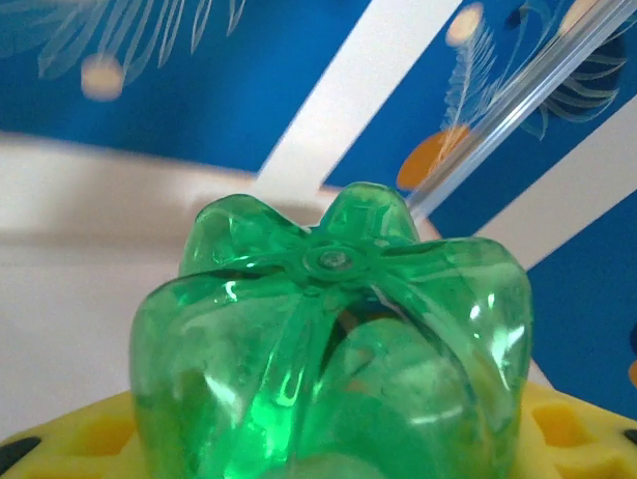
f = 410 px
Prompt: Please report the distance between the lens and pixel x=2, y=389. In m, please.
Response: About 0.362 m

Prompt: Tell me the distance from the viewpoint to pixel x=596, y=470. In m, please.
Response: About 0.055 m

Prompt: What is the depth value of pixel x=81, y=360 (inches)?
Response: About 16.3 in

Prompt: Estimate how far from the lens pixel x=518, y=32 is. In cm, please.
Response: About 59.5 cm

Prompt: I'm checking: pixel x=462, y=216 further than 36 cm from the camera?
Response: Yes

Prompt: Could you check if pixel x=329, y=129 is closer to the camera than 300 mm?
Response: No

